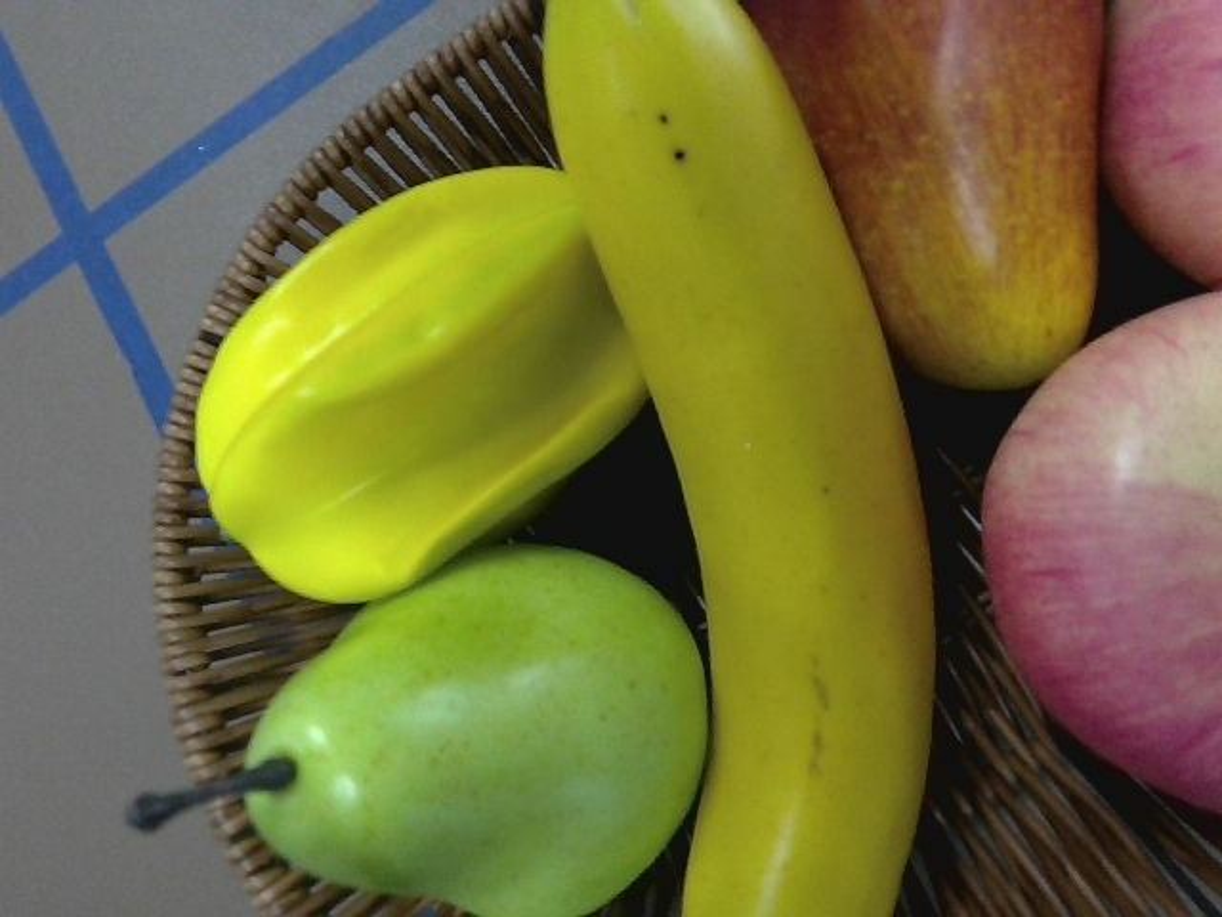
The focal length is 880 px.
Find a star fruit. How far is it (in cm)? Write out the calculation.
Location: (401, 383)
Edges: (322, 242), (505, 522)
Size in pixels = sqrt((505 - 322)^2 + (522 - 242)^2) = 334 px
Real size ≈ 6.2 cm
Depth = focal length * real size / size in pixels = 880 * 6.2 / 334 = 16.3 cm
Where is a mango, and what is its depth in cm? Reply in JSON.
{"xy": [955, 172], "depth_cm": 14.6}
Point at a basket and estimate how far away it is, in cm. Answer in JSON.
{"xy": [413, 165], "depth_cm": 20.0}
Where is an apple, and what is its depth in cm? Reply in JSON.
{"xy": [1129, 572], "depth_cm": 12.7}
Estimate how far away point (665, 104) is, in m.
0.132
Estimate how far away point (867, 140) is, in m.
0.150
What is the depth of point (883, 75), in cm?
14.6
